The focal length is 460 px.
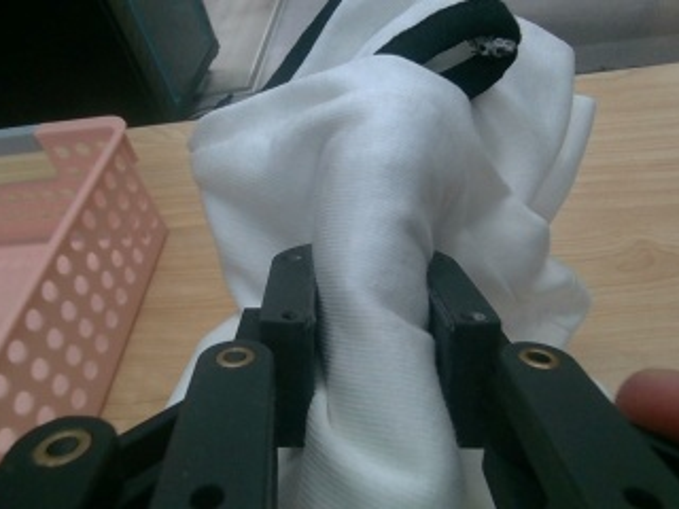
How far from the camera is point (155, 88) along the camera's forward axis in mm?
1373

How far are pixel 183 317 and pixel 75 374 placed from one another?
0.07 metres

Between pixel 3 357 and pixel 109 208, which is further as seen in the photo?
pixel 109 208

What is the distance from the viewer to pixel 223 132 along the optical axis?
0.327 ft

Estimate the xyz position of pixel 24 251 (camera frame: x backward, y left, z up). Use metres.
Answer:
(-0.323, 0.228, 0.002)

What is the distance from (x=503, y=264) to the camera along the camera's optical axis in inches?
4.06

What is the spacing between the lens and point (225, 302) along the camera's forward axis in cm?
26.8

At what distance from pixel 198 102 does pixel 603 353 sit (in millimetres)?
1750

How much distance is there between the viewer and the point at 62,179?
0.951 feet

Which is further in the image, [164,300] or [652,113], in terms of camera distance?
[652,113]

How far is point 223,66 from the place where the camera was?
6.187 ft

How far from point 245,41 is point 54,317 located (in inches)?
81.58

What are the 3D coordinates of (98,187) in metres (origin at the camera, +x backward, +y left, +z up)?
(-0.233, 0.125, 0.035)

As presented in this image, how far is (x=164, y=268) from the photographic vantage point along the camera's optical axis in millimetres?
293

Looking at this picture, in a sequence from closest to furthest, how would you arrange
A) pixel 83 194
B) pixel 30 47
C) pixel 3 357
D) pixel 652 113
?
pixel 3 357, pixel 83 194, pixel 652 113, pixel 30 47

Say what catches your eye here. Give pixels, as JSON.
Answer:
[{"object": "crumpled white cloth", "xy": [382, 181]}]

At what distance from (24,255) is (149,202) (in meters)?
0.12

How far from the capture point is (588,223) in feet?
0.86
